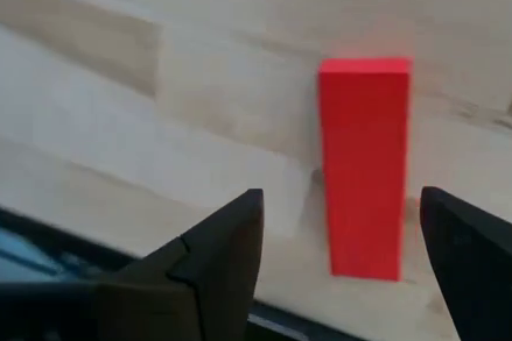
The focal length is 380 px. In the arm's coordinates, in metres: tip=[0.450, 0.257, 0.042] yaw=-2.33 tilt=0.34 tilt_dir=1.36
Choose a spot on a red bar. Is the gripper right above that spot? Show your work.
Red bar: at (364, 84)
Spot straight below the gripper: (362, 155)
Offset right in the picture: about -0.001 m
Offset up in the picture: about 0.025 m
Picture right, in the arm's axes = (cos(yaw), sin(yaw)) = (cos(-2.33), sin(-2.33)) = (-0.688, -0.725)
Picture up, in the arm's axes = (-sin(yaw), cos(yaw)) = (0.725, -0.688)
Move = offset right * picture right + offset up * picture up = -0.001 * (-0.688, -0.725) + 0.025 * (0.725, -0.688) = (0.019, -0.016) m
Target = tip + move = (0.450, 0.257) + (0.019, -0.016) = (0.469, 0.241) m
Length of the move = sqrt(0.019^2 + (-0.016)^2) = 0.025 m
Lined up (within 0.02 m)? 0.025 >= 0.02, so no
